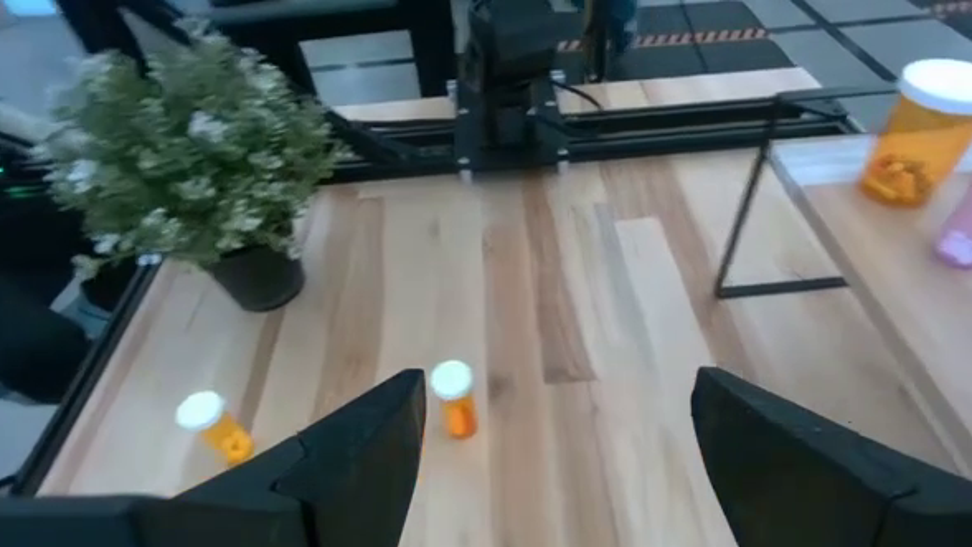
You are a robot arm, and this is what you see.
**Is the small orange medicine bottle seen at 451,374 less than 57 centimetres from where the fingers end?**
yes

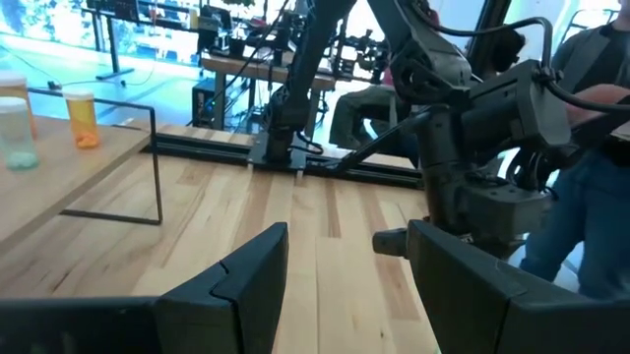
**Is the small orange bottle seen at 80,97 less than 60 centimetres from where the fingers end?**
yes

